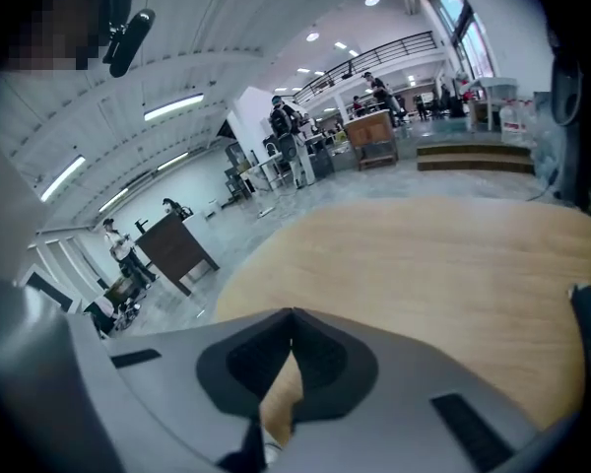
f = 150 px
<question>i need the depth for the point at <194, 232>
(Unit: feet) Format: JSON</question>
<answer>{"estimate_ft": 8.0}</answer>
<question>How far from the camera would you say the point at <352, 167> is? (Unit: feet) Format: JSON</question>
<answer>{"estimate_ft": 7.8}</answer>
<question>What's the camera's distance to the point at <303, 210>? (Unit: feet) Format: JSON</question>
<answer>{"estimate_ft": 5.7}</answer>
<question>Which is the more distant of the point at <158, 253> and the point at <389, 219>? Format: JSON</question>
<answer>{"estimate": "point at <158, 253>"}</answer>
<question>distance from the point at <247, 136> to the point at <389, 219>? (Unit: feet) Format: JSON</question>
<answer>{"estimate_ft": 13.5}</answer>
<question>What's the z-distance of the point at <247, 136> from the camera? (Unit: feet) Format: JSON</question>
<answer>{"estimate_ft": 10.7}</answer>
